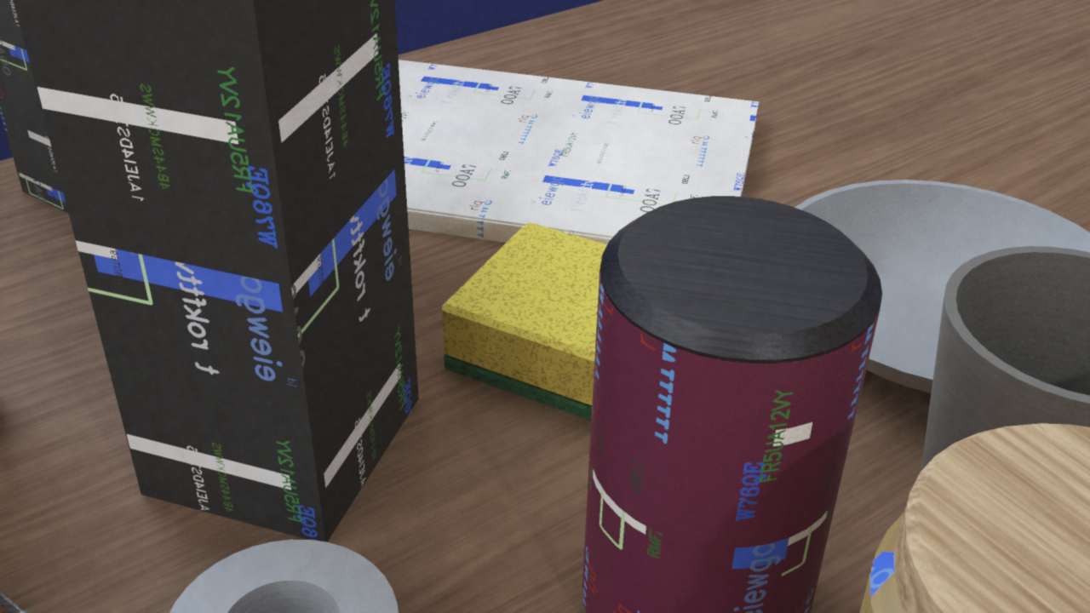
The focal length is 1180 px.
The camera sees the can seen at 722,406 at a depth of 260 millimeters.
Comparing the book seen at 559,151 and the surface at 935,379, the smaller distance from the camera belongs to the surface at 935,379.
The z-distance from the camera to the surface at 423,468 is 391 millimeters.
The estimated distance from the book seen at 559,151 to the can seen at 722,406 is 307 millimeters.
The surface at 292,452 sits 342 millimeters from the camera.
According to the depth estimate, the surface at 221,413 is 342 millimeters from the camera.
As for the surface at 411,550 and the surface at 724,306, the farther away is the surface at 411,550.
